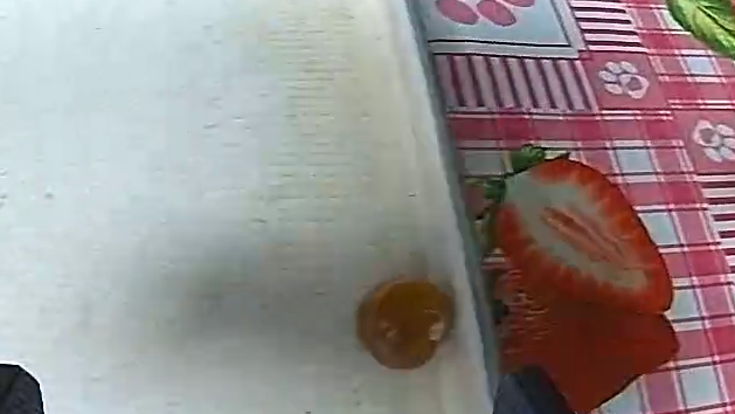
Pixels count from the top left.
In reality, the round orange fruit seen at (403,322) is 0.023 m wide.
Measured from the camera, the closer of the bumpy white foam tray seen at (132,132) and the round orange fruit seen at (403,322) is the round orange fruit.
